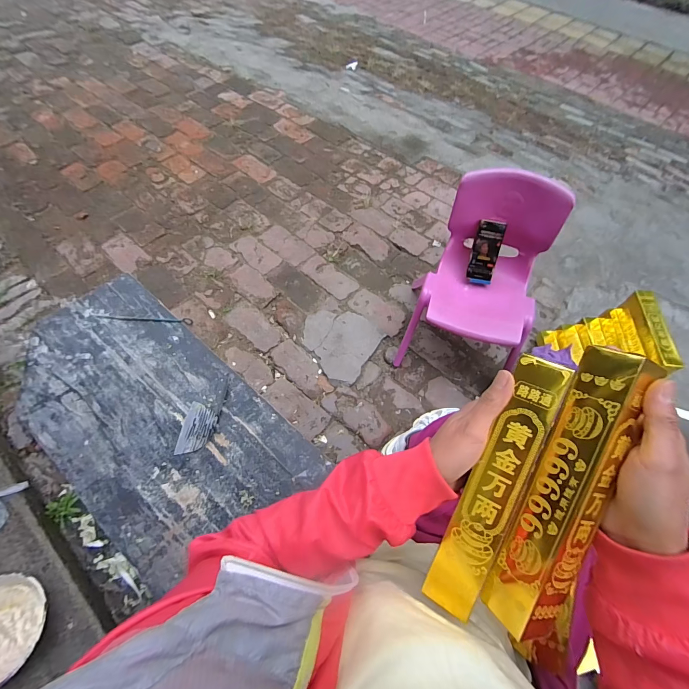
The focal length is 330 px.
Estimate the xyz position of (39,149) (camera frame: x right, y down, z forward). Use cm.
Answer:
(-135.7, -86.8, 153.4)

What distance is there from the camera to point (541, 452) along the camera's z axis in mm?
272

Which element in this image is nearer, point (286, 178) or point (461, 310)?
point (461, 310)

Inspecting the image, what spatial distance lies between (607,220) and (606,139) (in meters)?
0.830

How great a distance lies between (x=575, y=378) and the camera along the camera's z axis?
267 mm

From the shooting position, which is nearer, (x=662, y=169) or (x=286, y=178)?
(x=286, y=178)

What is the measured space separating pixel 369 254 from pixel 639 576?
113.9 cm

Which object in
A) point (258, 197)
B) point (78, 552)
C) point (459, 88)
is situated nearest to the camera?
point (78, 552)

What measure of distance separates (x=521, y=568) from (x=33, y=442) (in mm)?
1194

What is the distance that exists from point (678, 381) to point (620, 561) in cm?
108.6

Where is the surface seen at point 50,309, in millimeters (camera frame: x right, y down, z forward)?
(-992, -116, 1148)

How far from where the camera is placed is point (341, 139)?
154.5 centimetres

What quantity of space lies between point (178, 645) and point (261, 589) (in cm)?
4.4

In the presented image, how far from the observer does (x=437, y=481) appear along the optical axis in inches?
11.13

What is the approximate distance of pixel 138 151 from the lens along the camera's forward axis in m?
1.517

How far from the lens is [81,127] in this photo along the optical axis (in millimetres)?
1602

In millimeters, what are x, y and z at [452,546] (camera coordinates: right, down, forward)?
(97, 181, 289)

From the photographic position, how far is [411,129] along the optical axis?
1573 mm

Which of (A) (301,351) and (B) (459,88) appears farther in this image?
(B) (459,88)

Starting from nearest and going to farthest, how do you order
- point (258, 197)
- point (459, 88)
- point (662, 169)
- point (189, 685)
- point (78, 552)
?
point (189, 685) < point (78, 552) < point (258, 197) < point (662, 169) < point (459, 88)

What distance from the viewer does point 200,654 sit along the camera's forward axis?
0.523ft

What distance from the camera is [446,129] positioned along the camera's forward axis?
162.6 cm

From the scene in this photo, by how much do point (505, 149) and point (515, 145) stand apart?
118 mm
